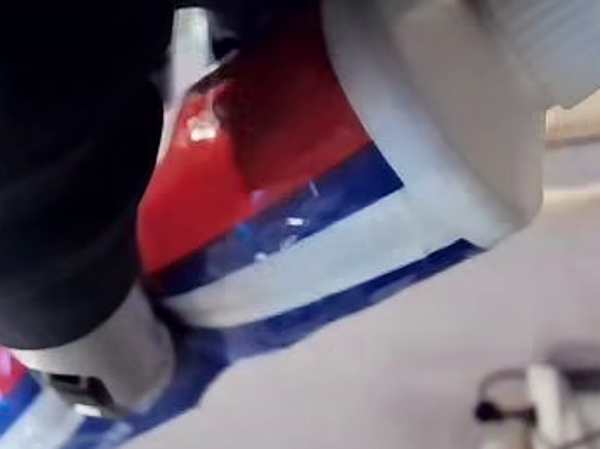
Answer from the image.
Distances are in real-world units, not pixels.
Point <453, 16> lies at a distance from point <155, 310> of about 6.7 cm.
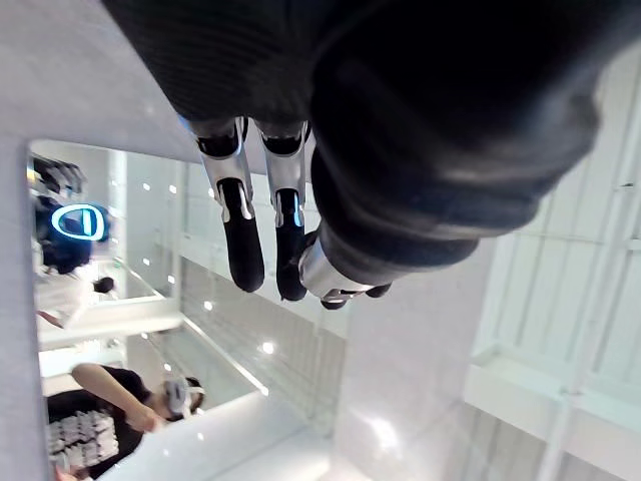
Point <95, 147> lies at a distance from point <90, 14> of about 14.0 cm.
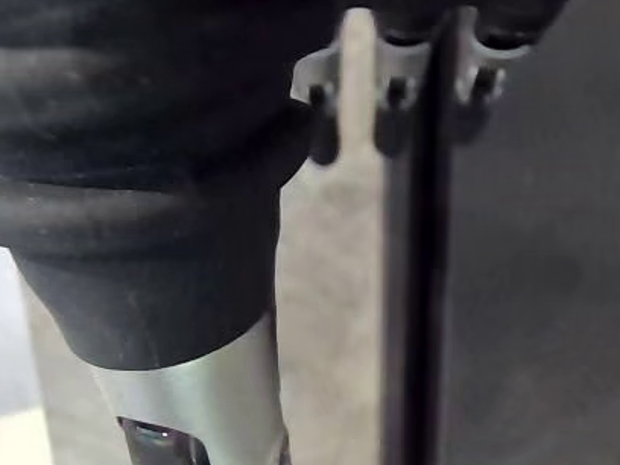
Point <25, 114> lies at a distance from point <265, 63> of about 2.6 cm.
